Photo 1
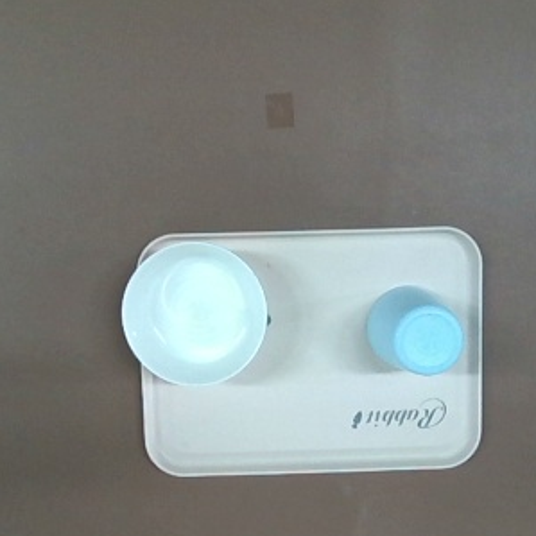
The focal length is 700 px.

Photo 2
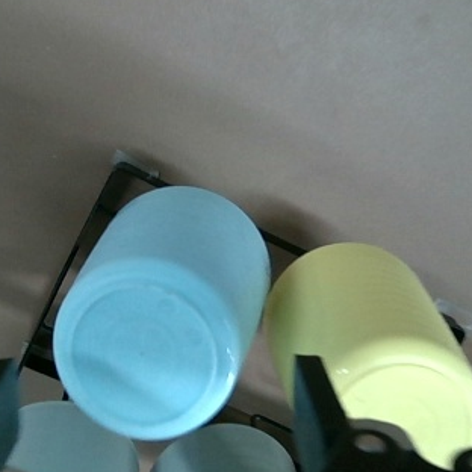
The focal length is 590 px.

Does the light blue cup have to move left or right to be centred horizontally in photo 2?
Right.
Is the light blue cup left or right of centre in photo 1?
Right.
